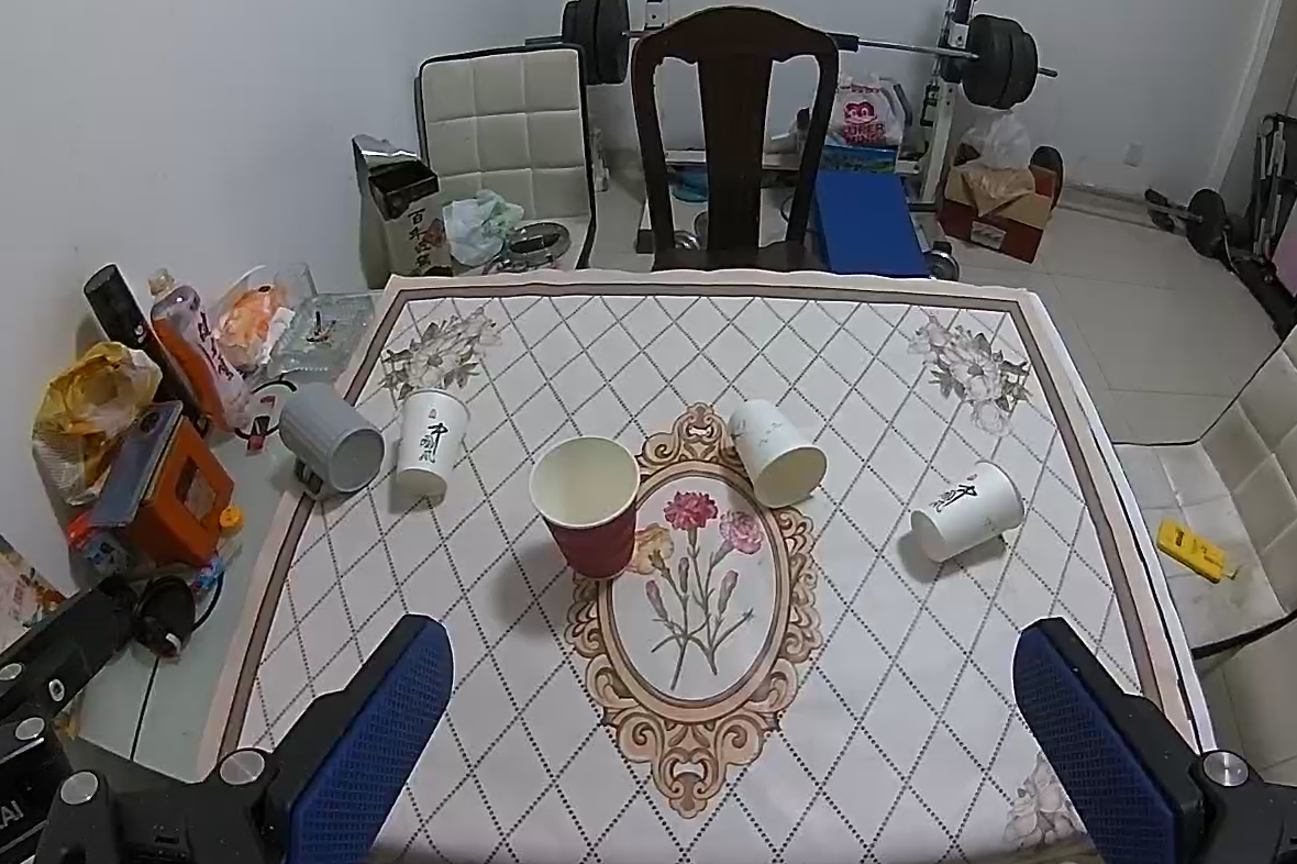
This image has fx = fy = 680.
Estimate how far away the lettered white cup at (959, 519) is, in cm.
62.7
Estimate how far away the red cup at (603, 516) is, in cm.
57.1
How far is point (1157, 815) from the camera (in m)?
0.06
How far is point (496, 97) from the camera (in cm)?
137.4
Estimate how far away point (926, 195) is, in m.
2.35
